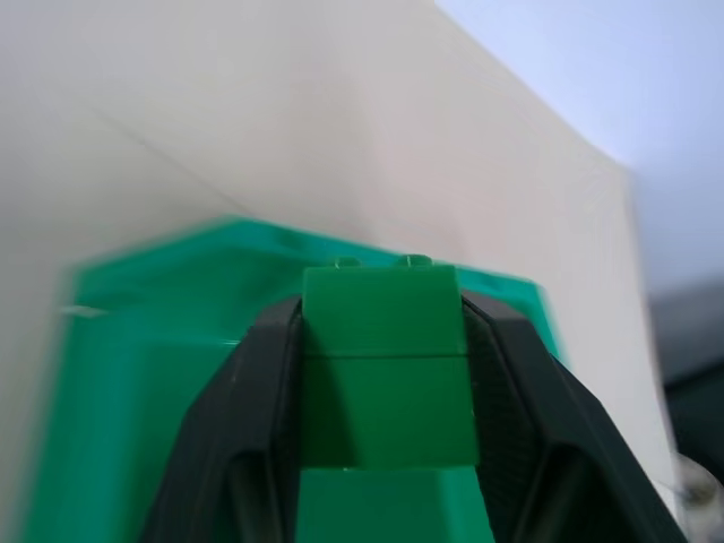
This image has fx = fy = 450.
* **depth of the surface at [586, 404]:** 6.2 centimeters
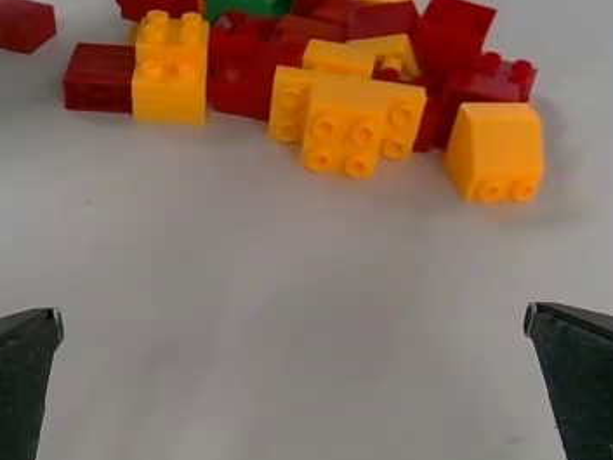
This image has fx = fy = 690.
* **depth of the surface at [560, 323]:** 9.7 centimeters
